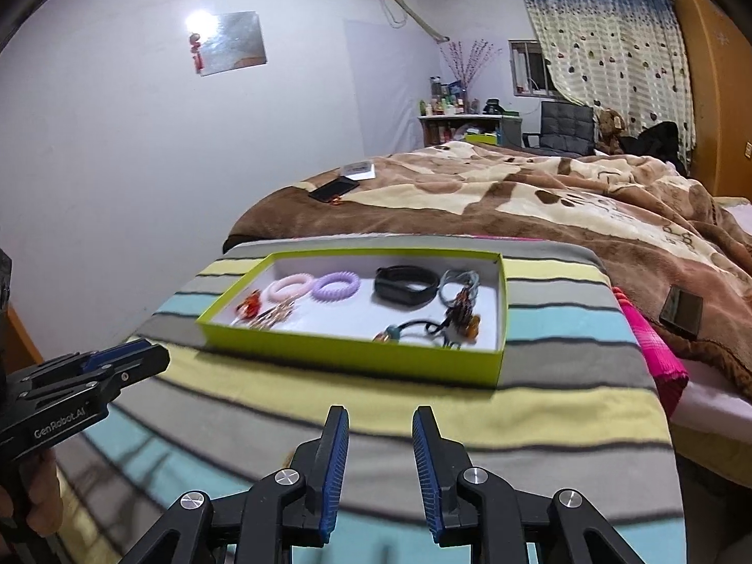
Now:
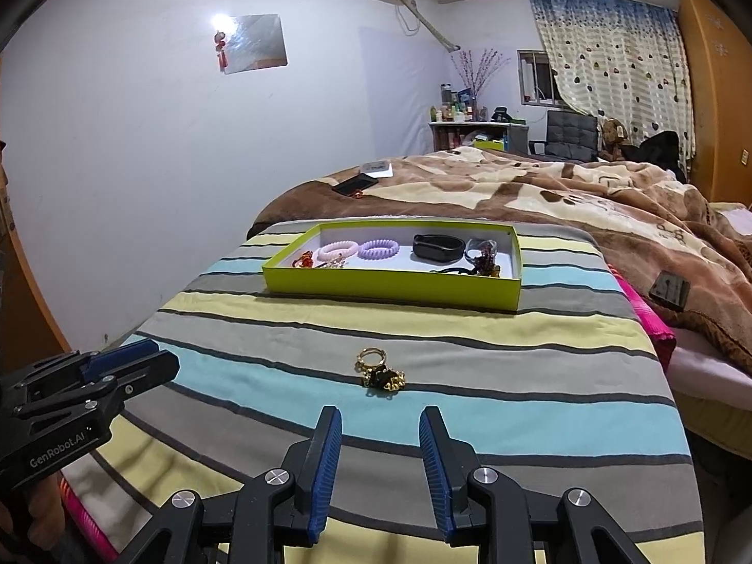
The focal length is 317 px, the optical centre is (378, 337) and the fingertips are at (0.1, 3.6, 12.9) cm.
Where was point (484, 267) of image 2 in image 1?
[458, 320]
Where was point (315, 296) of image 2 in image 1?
[257, 357]
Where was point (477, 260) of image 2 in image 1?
[450, 309]
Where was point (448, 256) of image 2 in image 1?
[415, 299]
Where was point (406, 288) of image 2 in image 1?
[355, 357]
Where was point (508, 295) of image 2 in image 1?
[485, 370]
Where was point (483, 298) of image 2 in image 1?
[453, 372]
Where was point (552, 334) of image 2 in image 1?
[540, 424]
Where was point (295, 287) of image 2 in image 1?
[234, 345]
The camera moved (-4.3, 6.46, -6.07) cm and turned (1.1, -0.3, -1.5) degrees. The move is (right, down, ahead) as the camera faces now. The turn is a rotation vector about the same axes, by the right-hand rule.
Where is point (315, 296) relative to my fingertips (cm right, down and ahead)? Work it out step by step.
In image 1: (257, 357)
Lens distortion: small
Corrected for the turn = (257, 357) rotated by (-1.1, 0.3, 1.5) degrees = (258, 360)
Disparity in y = 360 − 296 = 64 px
Pixels from centre = 360 − 337 = 23 px
Depth = (focal length × move down − pixels from centre × move ahead) / disparity = (317 × 6.46 − 23 × (-6.07)) / 64 = (2047.82 − (-139.61)) / 64 = 2187.43 / 64 = 34.2 cm
Right of the camera = (x − centre x) × depth / focal length = (315 − 378) × 34.2 / 317 = -6.8 cm
Down from the camera = (y − centre y) × depth / focal length = (296 − 337) × 34.2 / 317 = -4.4 cm
From the fingertips = (right, down, depth) − fingertips = (-6.8, -4.4, 34.2) − (0.1, 3.6, 12.9) = (-6.9, -8.0, 21.3) cm
If I closed now, would that point be between the fingertips? no
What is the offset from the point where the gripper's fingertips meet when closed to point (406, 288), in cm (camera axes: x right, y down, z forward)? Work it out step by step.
In image 1: (355, 357)
Lens distortion: small
Corrected for the turn = (355, 357) rotated by (-1.1, 0.3, 1.5) degrees = (356, 363)
Disparity in y = 363 − 288 = 75 px
Pixels from centre = 363 − 337 = 26 px
Depth = (focal length × move down − pixels from centre × move ahead) / disparity = (317 × 6.46 − 26 × (-6.07)) / 75 = (2047.82 − (-157.82)) / 75 = 2205.64 / 75 = 29.4 cm
Right of the camera = (x − centre x) × depth / focal length = (406 − 378) × 29.4 / 317 = 2.6 cm
Down from the camera = (y − centre y) × depth / focal length = (288 − 337) × 29.4 / 317 = -4.5 cm
From the fingertips = (right, down, depth) − fingertips = (2.6, -4.5, 29.4) − (0.1, 3.6, 12.9) = (2.5, -8.1, 16.5) cm
If I closed now, would that point be between the fingertips? no
